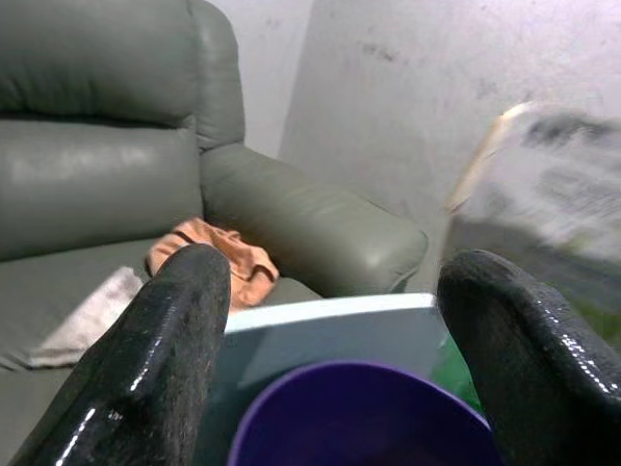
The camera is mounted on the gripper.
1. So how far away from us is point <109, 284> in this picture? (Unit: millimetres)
Around 745 millimetres.
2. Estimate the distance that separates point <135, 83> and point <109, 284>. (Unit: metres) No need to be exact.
Around 0.42 metres, point to point.
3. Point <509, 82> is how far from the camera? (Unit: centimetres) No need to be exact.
Maybe 102 centimetres.
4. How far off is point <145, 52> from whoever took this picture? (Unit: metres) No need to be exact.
Looks like 0.87 metres.
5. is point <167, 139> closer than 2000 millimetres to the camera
yep
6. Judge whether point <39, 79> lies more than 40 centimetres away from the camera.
yep
